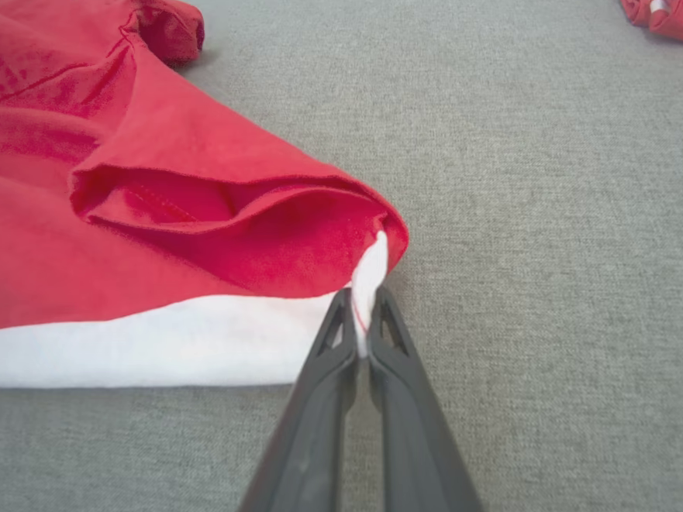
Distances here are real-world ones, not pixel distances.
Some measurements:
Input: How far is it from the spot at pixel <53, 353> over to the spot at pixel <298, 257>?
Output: about 9.2 cm
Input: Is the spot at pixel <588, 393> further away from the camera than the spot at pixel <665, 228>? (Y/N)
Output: N
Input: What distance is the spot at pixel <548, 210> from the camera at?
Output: about 14.4 cm
